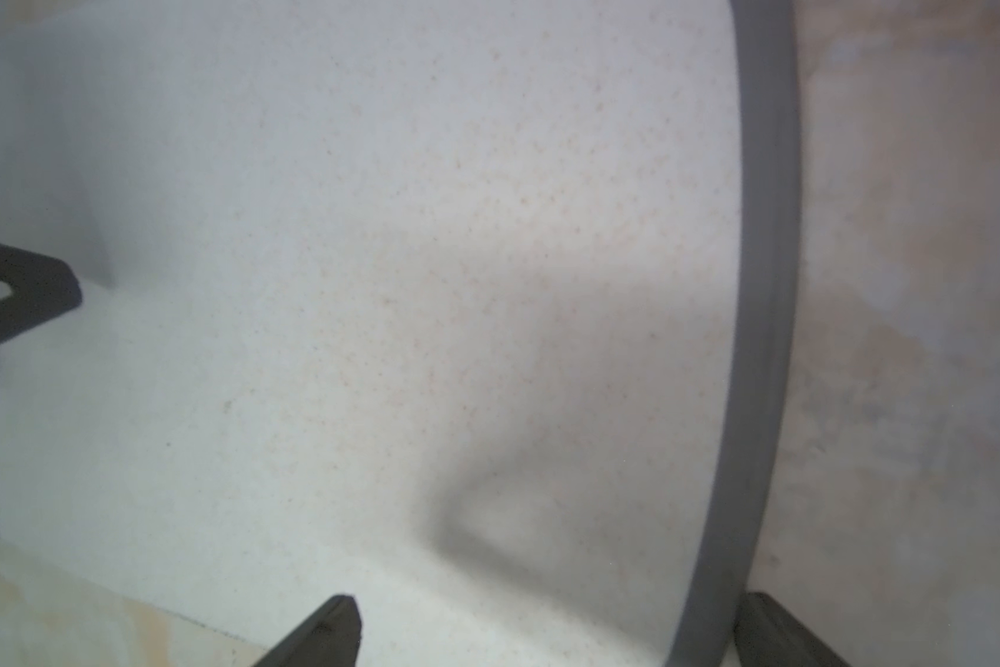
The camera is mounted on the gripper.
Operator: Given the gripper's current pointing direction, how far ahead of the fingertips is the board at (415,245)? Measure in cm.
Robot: approximately 4.5 centimeters
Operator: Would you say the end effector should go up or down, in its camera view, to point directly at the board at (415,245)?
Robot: up
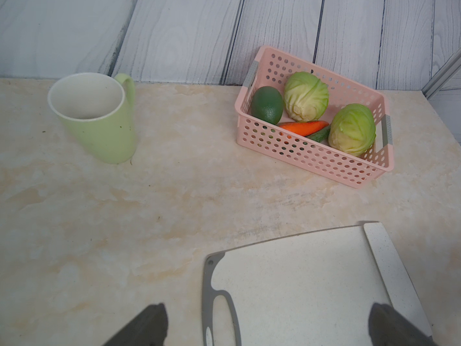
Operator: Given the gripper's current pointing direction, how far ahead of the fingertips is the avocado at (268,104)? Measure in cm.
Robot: approximately 35.7 centimeters
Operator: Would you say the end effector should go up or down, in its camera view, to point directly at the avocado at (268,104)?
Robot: up
